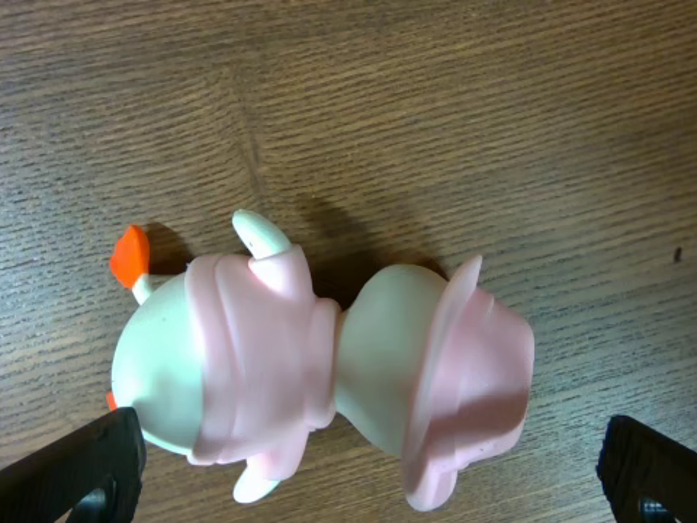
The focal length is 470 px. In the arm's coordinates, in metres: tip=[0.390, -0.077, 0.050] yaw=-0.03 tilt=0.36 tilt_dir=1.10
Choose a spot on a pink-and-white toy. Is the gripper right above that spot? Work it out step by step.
Pink-and-white toy: at (247, 361)
Going straight down, the gripper lands at: (369, 401)
Offset right in the picture: about -0.027 m
Offset up in the picture: about 0.009 m
Picture right, in the arm's axes = (cos(yaw), sin(yaw)) = (cos(-0.03), sin(-0.03)) = (1.000, -0.030)
Picture up, in the arm's axes = (-sin(yaw), cos(yaw)) = (0.030, 1.000)
Move = offset right * picture right + offset up * picture up = -0.027 * (1.000, -0.030) + 0.009 * (0.030, 1.000) = (-0.027, 0.010) m
New position = tip + move = (0.390, -0.077) + (-0.027, 0.010) = (0.363, -0.067) m
Length of the move = sqrt((-0.027)^2 + 0.010^2) = 0.029 m
Lined up (within 0.02 m)? 0.029 >= 0.02, so no
